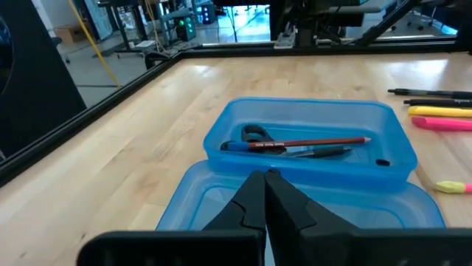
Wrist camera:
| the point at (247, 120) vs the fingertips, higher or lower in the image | higher |
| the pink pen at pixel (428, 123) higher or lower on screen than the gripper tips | higher |
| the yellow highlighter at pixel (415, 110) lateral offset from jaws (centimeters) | right: 25.3 |
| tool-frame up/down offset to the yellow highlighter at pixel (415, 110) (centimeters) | down: 2.9 |
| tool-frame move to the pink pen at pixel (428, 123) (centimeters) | right: 24.8 / down: 3.8 / forward: 21.2 |
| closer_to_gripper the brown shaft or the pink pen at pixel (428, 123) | brown shaft |
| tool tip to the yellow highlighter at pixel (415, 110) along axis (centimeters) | 24.8 |
